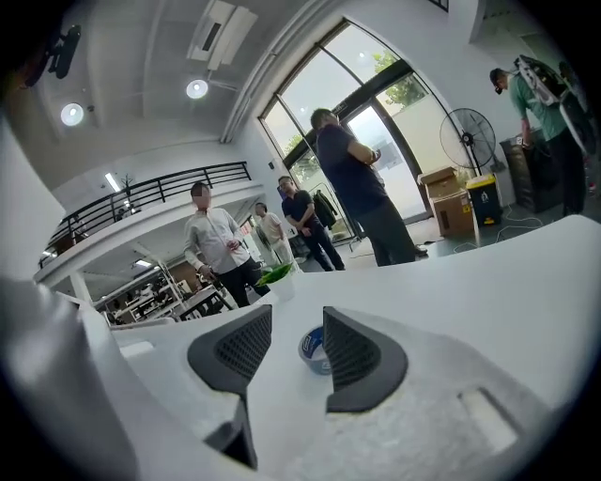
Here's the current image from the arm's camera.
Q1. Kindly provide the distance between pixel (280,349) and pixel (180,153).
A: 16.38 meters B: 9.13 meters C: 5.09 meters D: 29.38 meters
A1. C

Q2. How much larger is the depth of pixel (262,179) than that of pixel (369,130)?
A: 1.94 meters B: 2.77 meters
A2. A

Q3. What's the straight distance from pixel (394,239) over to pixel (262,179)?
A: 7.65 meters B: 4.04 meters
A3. B

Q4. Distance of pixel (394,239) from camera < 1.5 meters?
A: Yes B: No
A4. A

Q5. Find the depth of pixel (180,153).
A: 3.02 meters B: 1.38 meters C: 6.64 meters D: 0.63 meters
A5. A

